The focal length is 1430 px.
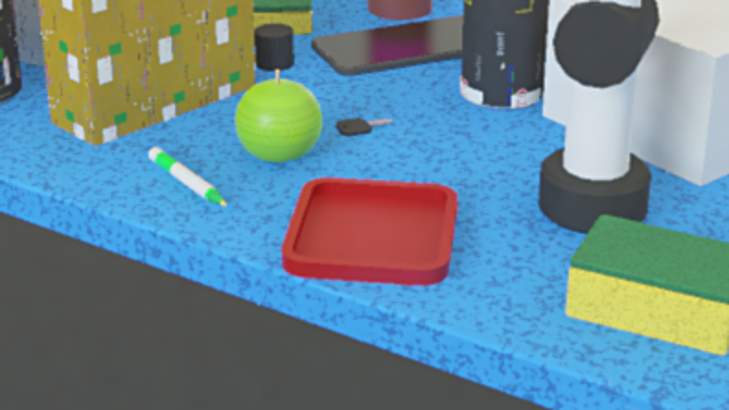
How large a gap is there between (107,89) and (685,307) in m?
0.456

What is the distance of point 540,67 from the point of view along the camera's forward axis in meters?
1.104

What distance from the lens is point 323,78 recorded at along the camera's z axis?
1.167 m

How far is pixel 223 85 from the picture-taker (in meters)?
1.123

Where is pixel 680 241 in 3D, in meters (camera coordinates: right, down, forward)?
(0.186, 0.022, 0.851)

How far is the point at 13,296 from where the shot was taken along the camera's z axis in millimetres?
2364

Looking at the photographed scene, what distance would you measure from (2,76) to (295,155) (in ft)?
0.841

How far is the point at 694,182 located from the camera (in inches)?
39.50

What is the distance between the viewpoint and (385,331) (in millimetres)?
866

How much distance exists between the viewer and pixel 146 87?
42.00 inches

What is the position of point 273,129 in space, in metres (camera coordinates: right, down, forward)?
(-0.063, -0.053, 0.995)

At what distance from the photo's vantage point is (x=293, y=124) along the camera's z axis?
0.997 m

